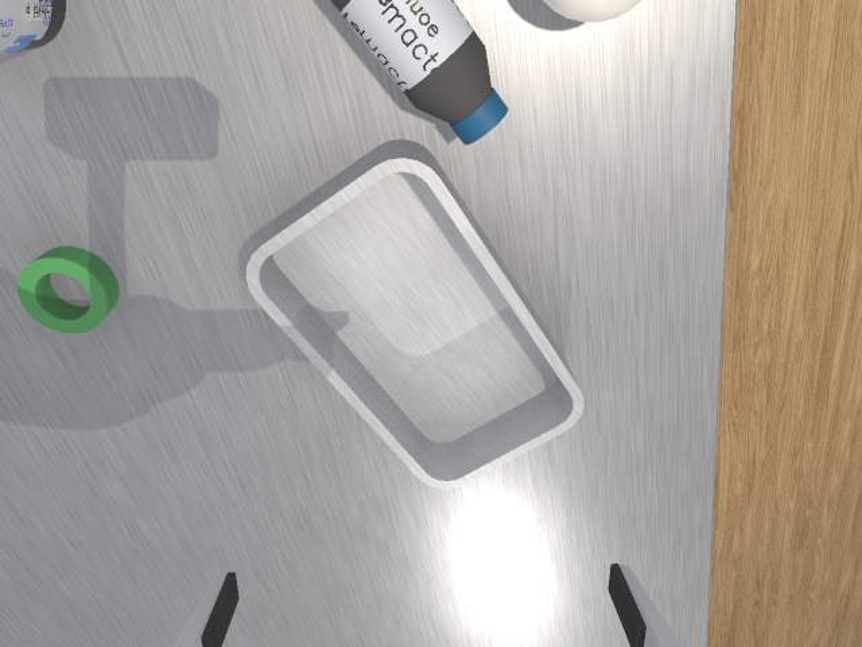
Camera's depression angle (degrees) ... 62
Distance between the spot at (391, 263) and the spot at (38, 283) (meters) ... 0.215
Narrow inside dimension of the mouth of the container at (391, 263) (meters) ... 0.111
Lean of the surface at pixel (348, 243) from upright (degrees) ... 90
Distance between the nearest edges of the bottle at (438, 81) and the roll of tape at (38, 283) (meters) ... 0.211
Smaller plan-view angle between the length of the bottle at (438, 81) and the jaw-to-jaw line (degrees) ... 51
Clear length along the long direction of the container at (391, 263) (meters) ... 0.199
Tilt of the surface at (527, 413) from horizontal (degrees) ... 90
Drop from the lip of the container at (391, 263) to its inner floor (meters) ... 0.041
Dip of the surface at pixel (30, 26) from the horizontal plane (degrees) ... 90
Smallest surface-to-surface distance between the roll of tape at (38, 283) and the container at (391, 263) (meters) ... 0.096
